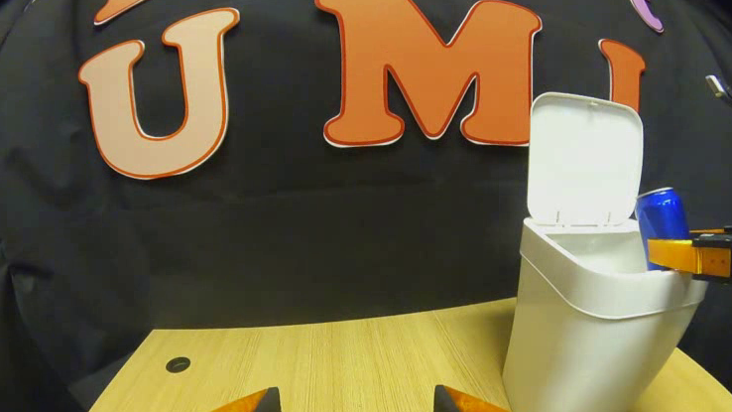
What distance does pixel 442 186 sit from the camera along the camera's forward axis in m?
0.49

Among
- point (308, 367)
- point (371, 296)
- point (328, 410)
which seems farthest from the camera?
point (371, 296)

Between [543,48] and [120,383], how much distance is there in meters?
0.98

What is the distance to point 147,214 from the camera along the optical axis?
43.6 cm

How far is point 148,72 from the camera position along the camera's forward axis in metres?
0.37

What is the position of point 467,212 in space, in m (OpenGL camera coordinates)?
(0.168, -0.009, -0.508)

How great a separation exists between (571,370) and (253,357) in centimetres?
46.7

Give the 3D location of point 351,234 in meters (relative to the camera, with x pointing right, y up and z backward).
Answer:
(-0.022, -0.051, -0.495)

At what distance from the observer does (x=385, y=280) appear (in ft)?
1.73

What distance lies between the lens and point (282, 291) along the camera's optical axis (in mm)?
512

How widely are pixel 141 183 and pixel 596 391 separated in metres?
0.69

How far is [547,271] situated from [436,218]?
0.815ft

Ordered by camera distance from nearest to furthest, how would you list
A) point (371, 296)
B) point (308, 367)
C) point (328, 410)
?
1. point (328, 410)
2. point (308, 367)
3. point (371, 296)

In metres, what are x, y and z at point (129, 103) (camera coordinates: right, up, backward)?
(-0.364, 0.206, -0.378)

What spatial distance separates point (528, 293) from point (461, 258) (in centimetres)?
22.2

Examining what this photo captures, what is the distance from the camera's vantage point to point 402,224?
50.0 cm

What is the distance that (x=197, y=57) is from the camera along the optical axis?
1.235ft

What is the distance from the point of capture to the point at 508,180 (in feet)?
1.64

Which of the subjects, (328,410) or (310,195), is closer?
(328,410)

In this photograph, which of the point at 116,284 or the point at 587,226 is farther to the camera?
the point at 116,284

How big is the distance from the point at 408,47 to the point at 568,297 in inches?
16.22

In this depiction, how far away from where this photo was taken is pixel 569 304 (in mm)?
218

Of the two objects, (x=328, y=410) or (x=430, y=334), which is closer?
(x=328, y=410)
